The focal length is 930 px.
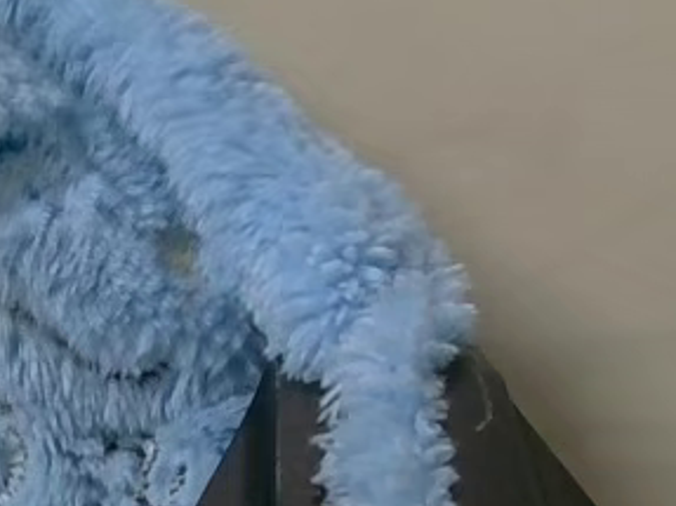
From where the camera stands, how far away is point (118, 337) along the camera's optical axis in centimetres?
9.3

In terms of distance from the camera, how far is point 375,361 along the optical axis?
0.079m

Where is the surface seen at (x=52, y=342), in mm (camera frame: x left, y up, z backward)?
(29, -9, -92)

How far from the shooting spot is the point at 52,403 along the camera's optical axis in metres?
0.092

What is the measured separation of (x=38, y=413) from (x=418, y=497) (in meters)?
0.043

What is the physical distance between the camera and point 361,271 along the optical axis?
0.085m

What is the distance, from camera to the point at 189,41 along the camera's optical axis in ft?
0.328

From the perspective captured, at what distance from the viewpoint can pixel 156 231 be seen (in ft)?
0.316

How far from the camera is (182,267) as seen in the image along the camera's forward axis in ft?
0.314

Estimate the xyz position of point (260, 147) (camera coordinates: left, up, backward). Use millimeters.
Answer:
(8, 11, -94)

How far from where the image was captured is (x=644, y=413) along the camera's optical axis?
105 mm

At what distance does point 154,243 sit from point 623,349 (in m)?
0.055

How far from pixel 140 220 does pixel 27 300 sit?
0.047 feet

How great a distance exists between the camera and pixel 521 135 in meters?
0.128

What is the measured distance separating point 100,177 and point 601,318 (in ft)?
0.196

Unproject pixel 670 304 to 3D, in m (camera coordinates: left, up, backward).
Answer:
(-0.040, -0.006, -0.114)

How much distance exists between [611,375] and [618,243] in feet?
0.064
